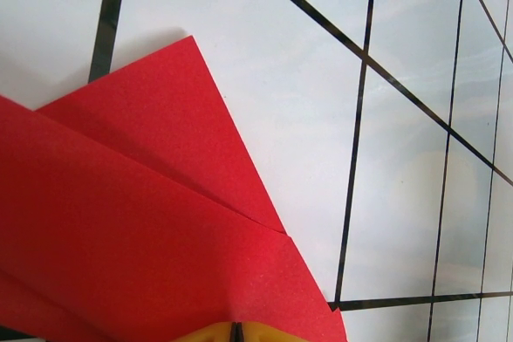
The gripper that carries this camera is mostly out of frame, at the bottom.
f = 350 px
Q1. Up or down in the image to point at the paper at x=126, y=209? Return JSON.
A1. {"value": "up"}

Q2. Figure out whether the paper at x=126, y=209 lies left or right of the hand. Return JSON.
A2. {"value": "left"}

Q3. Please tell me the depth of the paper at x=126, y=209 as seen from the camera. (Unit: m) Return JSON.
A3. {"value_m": 0.071}

